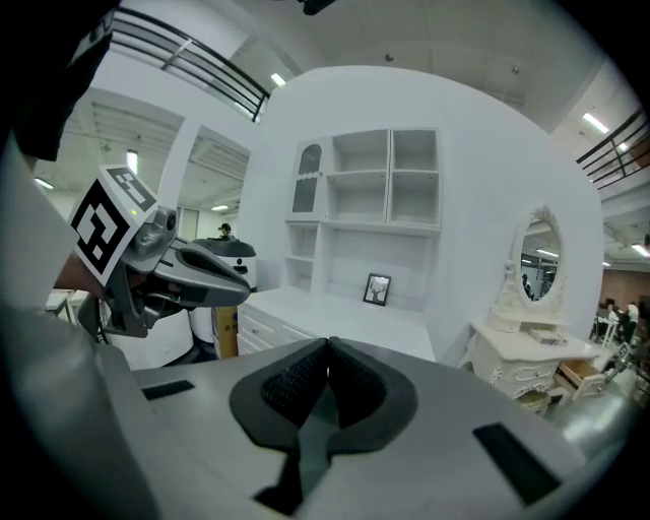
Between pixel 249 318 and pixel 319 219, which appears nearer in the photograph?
pixel 249 318

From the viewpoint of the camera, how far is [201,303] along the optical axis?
123mm

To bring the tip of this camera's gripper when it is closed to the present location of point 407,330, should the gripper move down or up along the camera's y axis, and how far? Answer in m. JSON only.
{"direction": "down", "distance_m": 0.305}

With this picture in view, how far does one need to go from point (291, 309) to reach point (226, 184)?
3.906m

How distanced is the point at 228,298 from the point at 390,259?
1.052 m

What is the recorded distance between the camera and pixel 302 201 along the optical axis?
104.8 cm

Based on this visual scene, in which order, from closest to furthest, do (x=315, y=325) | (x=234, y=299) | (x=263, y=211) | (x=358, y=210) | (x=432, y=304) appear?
(x=234, y=299) → (x=315, y=325) → (x=432, y=304) → (x=358, y=210) → (x=263, y=211)

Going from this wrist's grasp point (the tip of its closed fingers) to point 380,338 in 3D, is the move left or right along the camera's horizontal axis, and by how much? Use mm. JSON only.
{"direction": "right", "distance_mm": 233}

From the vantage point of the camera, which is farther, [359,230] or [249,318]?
[359,230]

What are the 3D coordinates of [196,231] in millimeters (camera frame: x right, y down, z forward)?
(-4598, -982, 4390)

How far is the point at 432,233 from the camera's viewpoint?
2.499 ft

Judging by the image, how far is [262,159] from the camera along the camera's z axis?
5.345 ft

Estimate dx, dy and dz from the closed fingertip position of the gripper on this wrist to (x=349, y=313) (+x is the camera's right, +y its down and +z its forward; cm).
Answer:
(13.5, 25.8, 73.7)

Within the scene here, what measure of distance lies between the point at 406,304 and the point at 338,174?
0.995m

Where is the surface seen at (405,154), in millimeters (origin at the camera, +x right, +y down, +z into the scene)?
(588, -784, 951)

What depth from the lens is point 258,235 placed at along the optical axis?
5.277 ft

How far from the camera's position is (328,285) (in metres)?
1.229

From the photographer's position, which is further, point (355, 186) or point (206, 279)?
point (355, 186)

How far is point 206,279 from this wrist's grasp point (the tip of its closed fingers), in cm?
11.7

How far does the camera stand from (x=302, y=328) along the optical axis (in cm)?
61.5

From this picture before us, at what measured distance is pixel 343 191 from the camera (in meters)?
1.169

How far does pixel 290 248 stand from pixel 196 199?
201.57 inches

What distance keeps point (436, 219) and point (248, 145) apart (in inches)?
93.69

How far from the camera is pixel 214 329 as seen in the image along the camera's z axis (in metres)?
0.868

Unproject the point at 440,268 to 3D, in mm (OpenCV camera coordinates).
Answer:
(580, 50, 686)

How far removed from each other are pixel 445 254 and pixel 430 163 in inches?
27.05

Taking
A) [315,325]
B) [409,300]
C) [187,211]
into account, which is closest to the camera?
[315,325]
